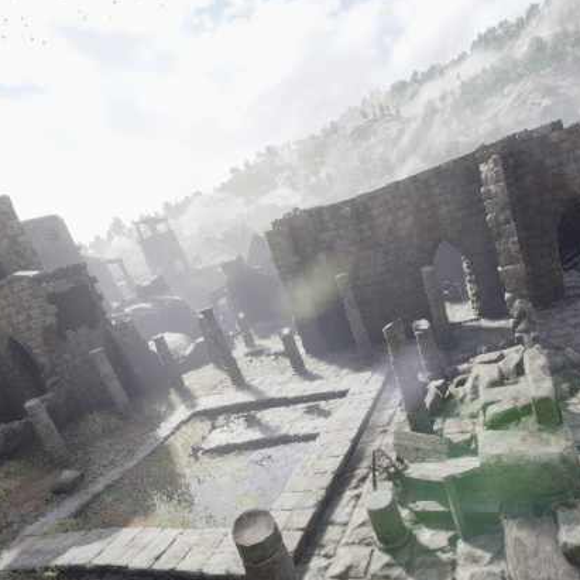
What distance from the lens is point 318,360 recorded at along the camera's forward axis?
21708mm

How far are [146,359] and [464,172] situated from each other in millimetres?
18924

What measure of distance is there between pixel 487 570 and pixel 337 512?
12.3 ft

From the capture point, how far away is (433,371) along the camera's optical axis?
14.1 m

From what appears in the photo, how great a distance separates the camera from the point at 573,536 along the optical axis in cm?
286

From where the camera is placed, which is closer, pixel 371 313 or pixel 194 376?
pixel 371 313

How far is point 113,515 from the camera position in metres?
13.6

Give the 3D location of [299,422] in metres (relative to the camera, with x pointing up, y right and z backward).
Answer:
(-4.83, 0.40, -16.03)

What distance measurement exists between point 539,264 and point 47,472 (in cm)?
2066

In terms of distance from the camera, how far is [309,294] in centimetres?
2218

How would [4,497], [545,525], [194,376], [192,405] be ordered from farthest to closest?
[194,376] → [192,405] → [4,497] → [545,525]

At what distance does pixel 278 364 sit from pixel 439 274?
42.2ft

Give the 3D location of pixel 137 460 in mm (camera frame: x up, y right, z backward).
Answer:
(-6254, -5436, -16731)

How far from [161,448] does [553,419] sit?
1639 centimetres

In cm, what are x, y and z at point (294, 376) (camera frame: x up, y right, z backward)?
(-399, 27, -2055)

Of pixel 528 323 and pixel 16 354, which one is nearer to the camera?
pixel 528 323

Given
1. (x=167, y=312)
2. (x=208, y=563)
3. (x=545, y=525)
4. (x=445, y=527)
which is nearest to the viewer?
(x=545, y=525)

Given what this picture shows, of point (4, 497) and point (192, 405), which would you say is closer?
point (4, 497)

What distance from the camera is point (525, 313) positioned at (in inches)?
528

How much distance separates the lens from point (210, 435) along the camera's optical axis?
1769 centimetres

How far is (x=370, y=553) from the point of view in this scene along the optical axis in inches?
324

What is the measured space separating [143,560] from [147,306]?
29248 millimetres

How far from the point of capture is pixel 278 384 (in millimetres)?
20094
